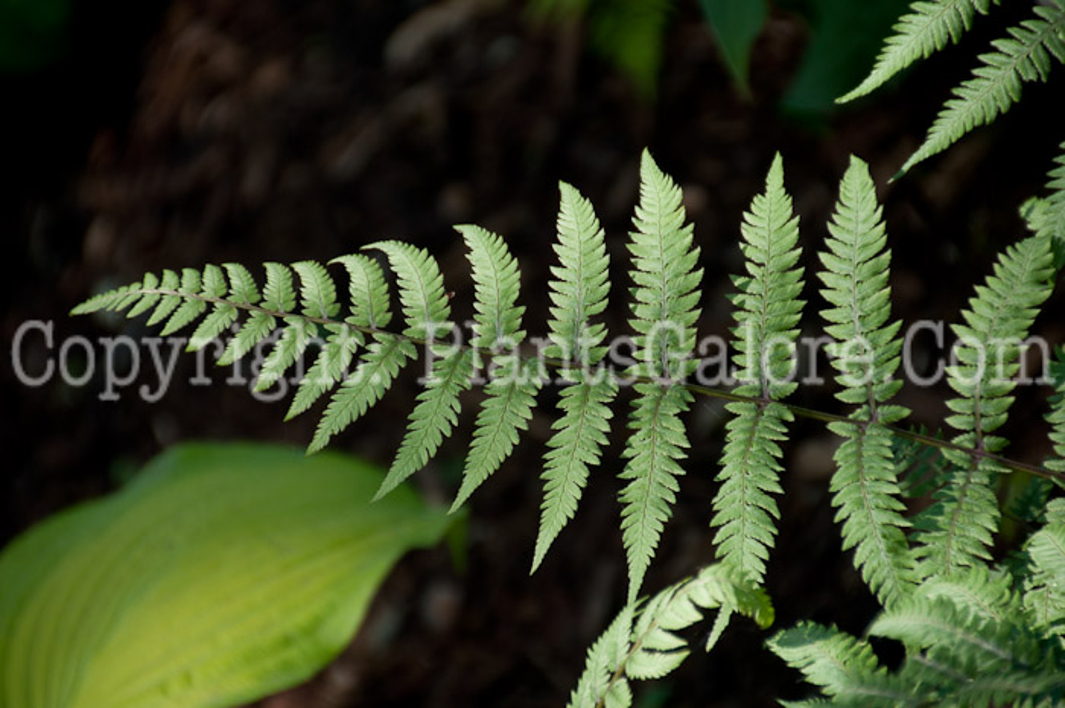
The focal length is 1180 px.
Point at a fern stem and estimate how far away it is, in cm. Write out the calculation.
Pixel: (647, 379)
Edges: (137, 288), (1058, 478)
Span in pixels = sqrt((1058 - 137)^2 + (478 - 288)^2) = 940 px
True span: about 31.0 cm
Distance from the camera = focal length * true span / span in pixels = 1180 * 31.0 / 940 = 38.9 cm
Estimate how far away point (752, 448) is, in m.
0.388
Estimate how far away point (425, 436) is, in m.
0.393
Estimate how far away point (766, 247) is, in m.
0.386
